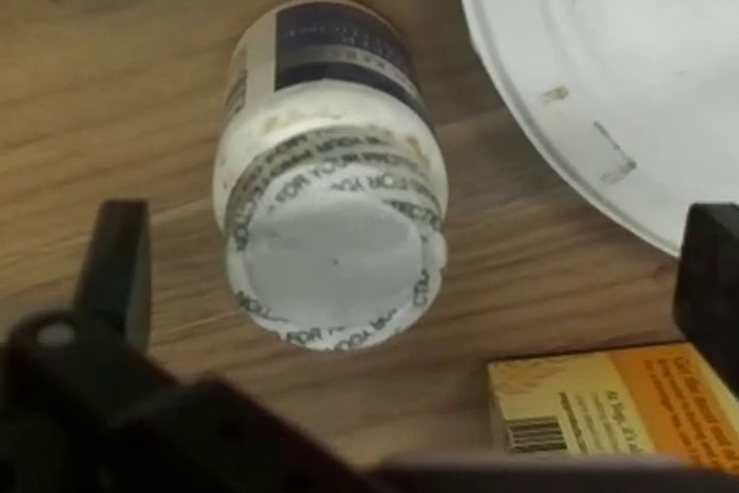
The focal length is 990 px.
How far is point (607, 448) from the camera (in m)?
0.246
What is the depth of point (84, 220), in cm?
27.3
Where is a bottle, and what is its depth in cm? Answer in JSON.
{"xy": [332, 180], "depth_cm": 16.9}
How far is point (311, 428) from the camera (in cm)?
29.8
